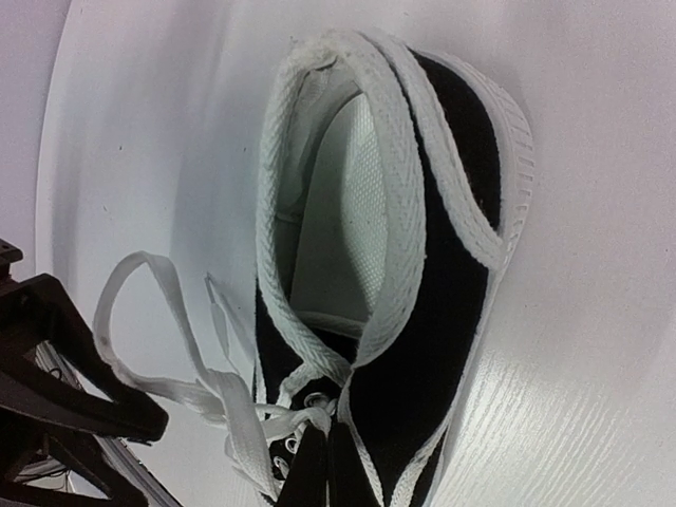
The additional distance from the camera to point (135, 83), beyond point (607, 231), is 14.9cm.
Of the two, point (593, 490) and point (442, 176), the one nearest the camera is point (442, 176).
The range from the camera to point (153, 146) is 23.9cm.
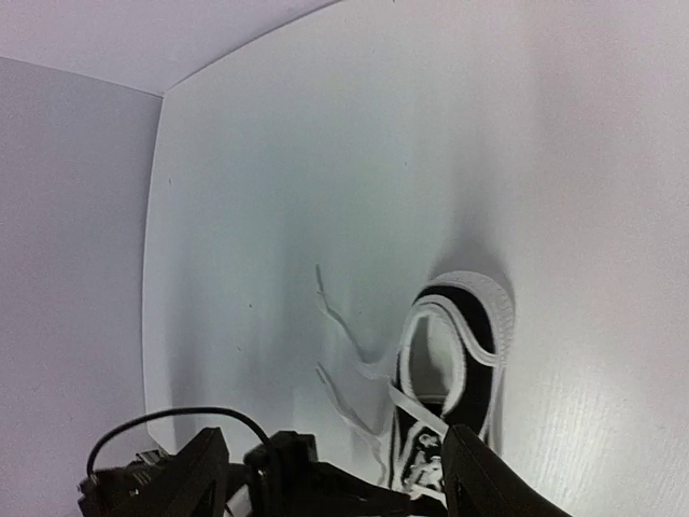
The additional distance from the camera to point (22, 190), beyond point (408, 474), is 20.6cm.
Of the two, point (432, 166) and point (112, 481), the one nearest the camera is point (112, 481).
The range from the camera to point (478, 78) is 27.4cm.
